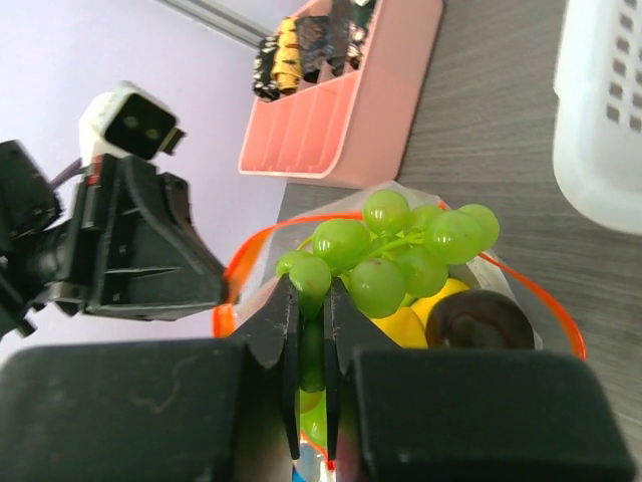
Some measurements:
farther object (the surface at (163, 128) | the surface at (591, 236)): the surface at (163, 128)
viewer distance to the surface at (327, 170): 37.9 cm
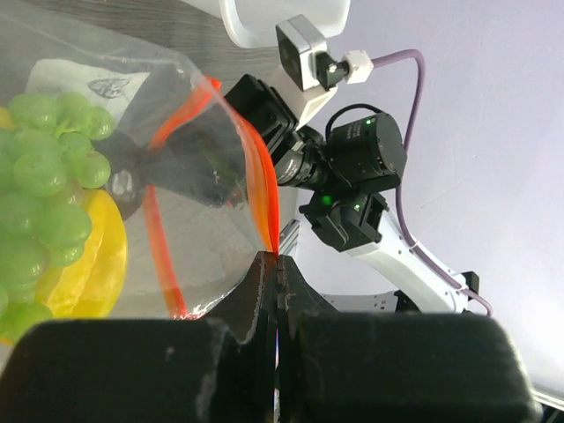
farther object (the surface at (441, 92) | the surface at (422, 242)): the surface at (422, 242)
viewer distance to the surface at (352, 280): 100.9 cm
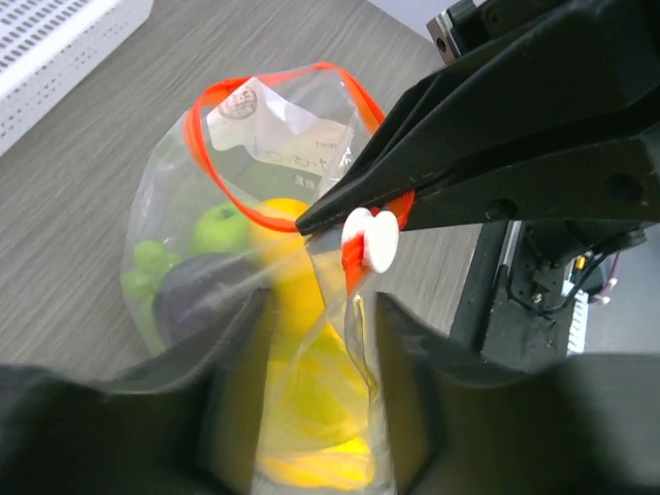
farther object (the surface at (608, 64) | the surface at (63, 320)): the surface at (63, 320)
viewer distance to the surface at (96, 34): 37.3 cm
